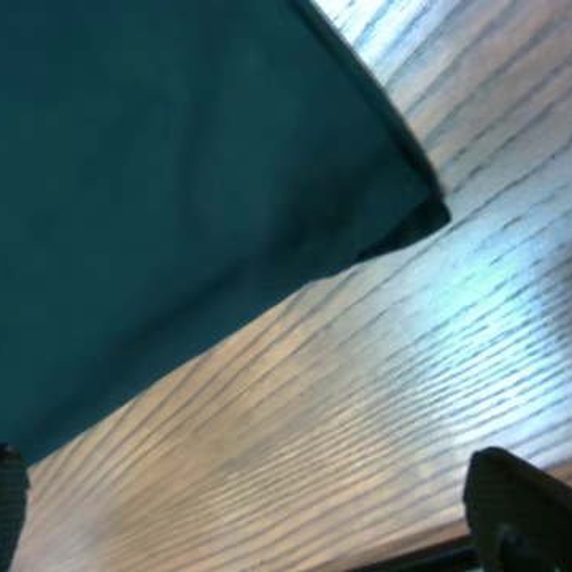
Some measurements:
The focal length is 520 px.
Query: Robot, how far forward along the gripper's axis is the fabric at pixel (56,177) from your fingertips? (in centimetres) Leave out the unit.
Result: 14.7
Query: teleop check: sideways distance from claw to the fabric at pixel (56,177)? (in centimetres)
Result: left 8.2
